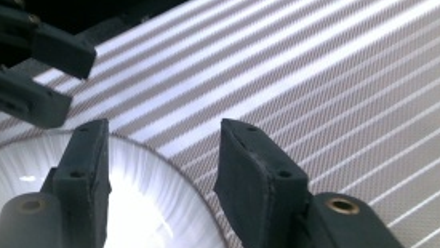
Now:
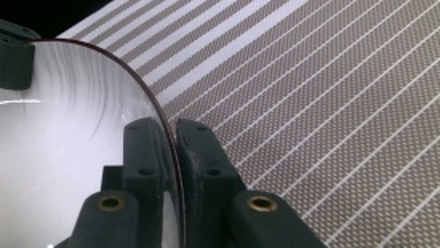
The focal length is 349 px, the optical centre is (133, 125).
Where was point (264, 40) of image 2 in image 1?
[326, 77]
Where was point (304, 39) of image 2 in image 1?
[364, 82]
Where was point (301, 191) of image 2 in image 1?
hidden
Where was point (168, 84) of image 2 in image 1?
[231, 104]
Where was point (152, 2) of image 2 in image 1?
[217, 16]
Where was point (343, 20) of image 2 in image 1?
[403, 69]
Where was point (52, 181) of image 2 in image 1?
[130, 185]
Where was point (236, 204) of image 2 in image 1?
on the gripper
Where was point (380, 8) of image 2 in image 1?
out of view
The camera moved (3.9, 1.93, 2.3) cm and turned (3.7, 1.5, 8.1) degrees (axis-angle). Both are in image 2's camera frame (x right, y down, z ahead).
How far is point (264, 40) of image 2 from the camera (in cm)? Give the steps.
Match in image 1: (326, 77)
Lens distortion: small
Without the rotation = (326, 77) rotated by (-3.7, -1.5, -8.1) degrees = (306, 75)
Disparity in x = 306 - 264 = 42 px
Pixels from centre = 306 - 133 = 173 px
Depth = (focal length * move right - pixels from centre * move ahead) / disparity = (349 * 3.9 - 173 * 2.3) / 42 = (1361.1 - 397.9) / 42 = 963.2 / 42 = 22.9 cm
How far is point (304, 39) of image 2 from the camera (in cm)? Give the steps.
Match in image 1: (364, 82)
Lens distortion: small
Without the rotation = (364, 82) rotated by (-3.7, -1.5, -8.1) degrees = (343, 75)
Disparity in x = 343 - 304 = 39 px
Pixels from centre = 343 - 133 = 210 px
Depth = (focal length * move right - pixels from centre * move ahead) / disparity = (349 * 3.9 - 210 * 2.3) / 39 = (1361.1 - 483) / 39 = 878.1 / 39 = 22.5 cm
